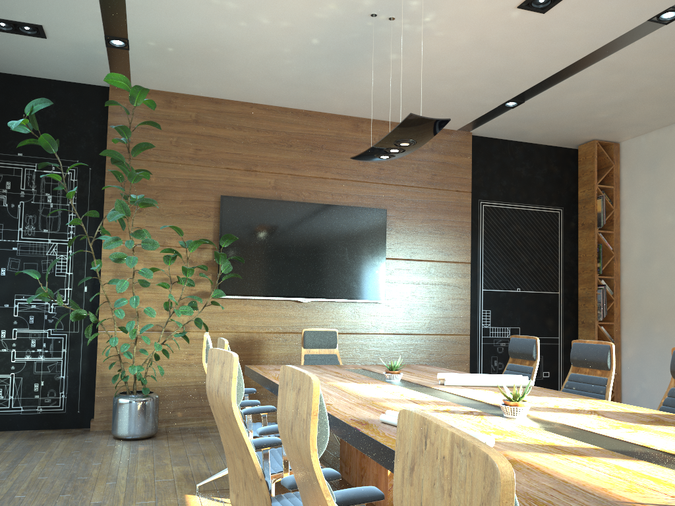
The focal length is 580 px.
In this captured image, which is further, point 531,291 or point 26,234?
point 531,291

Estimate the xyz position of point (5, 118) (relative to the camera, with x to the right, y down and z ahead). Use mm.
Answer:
(-3465, -1682, 6096)

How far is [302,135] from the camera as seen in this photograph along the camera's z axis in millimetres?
6991

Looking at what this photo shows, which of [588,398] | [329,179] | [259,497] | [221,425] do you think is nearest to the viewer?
[259,497]

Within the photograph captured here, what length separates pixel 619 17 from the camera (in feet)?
15.4

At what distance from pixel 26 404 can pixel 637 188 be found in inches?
306

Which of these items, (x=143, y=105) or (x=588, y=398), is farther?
(x=143, y=105)

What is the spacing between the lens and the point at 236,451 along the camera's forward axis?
239cm

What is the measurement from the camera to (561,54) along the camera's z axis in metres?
5.38

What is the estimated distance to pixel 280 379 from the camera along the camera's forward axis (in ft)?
5.92

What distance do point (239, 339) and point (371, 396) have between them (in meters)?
3.48

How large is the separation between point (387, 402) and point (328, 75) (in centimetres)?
394

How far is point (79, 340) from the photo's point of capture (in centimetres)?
621

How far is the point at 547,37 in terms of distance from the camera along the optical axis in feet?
16.6

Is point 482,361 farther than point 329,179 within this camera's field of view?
Yes

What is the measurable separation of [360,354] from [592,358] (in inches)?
127

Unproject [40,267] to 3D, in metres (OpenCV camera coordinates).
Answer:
(-3.12, -0.13, 6.13)

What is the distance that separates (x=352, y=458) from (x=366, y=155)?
2352mm

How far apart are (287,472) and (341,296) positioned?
13.0 ft

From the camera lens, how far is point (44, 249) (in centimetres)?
615

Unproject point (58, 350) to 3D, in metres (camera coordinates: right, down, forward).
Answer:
(-2.94, 0.75, 6.15)

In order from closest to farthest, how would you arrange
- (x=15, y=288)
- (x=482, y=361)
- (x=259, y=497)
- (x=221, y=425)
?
(x=259, y=497) → (x=221, y=425) → (x=15, y=288) → (x=482, y=361)

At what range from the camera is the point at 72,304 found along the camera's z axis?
593cm
